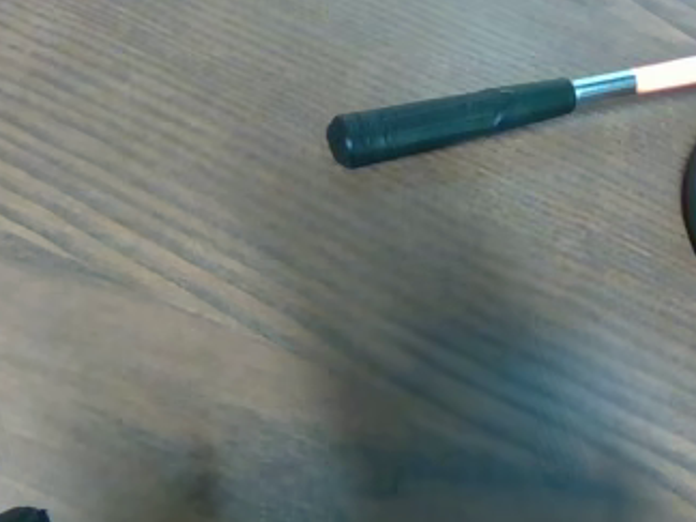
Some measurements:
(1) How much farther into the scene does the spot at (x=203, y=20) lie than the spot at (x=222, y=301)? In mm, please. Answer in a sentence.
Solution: Depth difference is 51 mm.
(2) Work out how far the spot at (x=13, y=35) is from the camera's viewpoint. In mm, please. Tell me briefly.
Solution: Around 235 mm.
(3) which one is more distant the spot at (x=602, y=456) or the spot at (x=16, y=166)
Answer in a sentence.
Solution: I think the spot at (x=16, y=166).
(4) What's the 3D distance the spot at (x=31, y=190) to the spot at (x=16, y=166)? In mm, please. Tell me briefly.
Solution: Just about 9 mm.
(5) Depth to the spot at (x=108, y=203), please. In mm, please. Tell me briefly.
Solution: About 208 mm from the camera.
